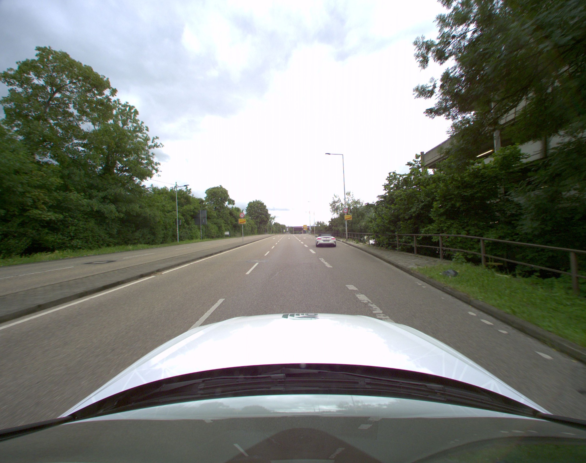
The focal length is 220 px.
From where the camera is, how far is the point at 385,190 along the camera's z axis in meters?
13.5

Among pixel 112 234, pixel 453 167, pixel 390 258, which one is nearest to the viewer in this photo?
pixel 453 167

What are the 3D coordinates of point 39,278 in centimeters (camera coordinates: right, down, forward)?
(-865, 162, 737)

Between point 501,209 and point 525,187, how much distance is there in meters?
5.31

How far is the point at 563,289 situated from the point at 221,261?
37.4 feet

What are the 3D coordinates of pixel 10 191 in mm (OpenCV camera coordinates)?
(-14706, -1977, 11241)

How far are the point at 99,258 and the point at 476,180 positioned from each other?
66.1 ft

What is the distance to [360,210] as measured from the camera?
40.0 metres

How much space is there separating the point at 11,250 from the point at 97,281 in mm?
11153

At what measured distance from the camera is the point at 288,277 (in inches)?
285

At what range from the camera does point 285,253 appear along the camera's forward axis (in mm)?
14884

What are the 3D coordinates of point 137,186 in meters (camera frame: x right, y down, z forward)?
(-14.27, -3.86, 19.65)

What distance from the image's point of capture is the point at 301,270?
328 inches

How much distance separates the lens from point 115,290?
583 cm

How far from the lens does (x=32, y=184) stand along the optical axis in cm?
1173

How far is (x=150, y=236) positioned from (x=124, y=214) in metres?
4.76

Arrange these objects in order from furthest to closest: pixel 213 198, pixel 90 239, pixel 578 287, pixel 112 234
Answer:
pixel 213 198 → pixel 112 234 → pixel 90 239 → pixel 578 287

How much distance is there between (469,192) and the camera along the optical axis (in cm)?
923

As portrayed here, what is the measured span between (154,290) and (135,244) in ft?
65.9

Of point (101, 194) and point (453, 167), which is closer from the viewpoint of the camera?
point (453, 167)

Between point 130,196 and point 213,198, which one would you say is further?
point 213,198

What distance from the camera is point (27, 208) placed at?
13158mm

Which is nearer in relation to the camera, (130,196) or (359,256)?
(359,256)
